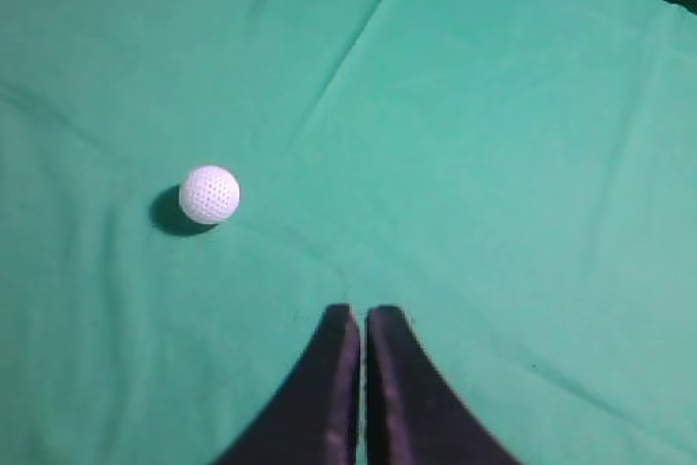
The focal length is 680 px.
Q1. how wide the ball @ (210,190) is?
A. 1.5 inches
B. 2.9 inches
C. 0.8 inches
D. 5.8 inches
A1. A. 1.5 inches

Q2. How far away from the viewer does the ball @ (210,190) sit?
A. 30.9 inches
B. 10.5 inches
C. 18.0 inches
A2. C. 18.0 inches

